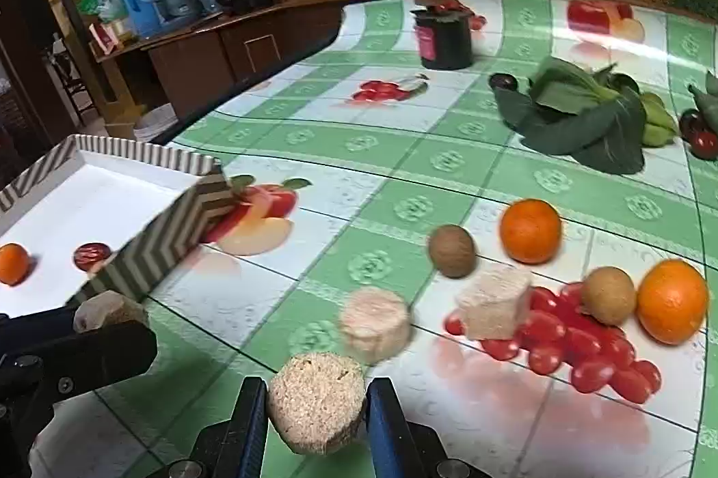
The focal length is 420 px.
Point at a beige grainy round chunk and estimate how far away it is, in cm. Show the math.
Location: (318, 392)
Opposite edges: (316, 352), (316, 453)
Size in the image = 453 - 352 = 101 px
Physical size: about 2.9 cm
Depth = focal length * physical size / size in the image = 420 * 2.9 / 101 = 12.1 cm
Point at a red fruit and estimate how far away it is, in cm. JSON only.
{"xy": [588, 377], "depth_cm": 13.2}
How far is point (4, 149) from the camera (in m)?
2.38
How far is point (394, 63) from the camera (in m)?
0.41
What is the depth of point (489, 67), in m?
0.36
